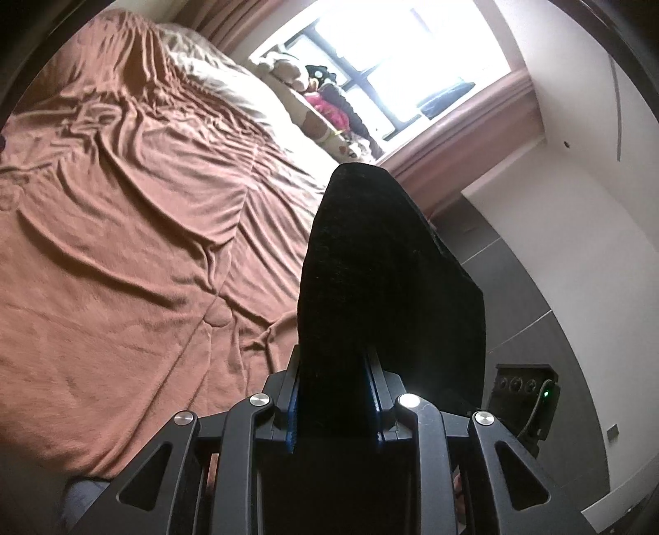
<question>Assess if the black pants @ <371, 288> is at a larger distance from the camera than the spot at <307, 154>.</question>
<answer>nope</answer>
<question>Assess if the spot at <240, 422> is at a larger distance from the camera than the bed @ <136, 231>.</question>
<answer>nope</answer>
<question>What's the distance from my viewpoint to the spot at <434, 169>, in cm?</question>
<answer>165.4 cm</answer>
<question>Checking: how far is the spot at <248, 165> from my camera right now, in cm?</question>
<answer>62.8 cm</answer>
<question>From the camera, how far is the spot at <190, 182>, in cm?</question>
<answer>42.7 cm</answer>
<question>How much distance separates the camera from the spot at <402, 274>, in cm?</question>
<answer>13.6 cm</answer>
